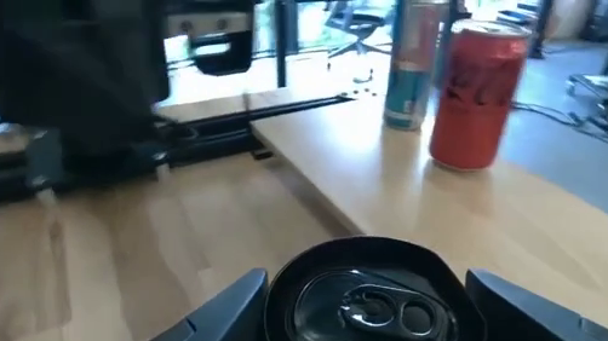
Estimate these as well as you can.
1. Is the red Coca-Cola can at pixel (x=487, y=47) inside 10 centimetres of the manipulator's finger tips?
A) No B) Yes
A)
